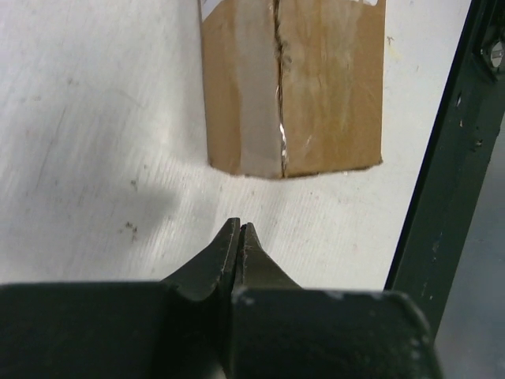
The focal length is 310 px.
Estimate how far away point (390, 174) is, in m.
0.298
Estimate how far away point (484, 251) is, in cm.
45.2
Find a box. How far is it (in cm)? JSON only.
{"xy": [293, 67], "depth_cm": 13.1}
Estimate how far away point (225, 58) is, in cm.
14.8
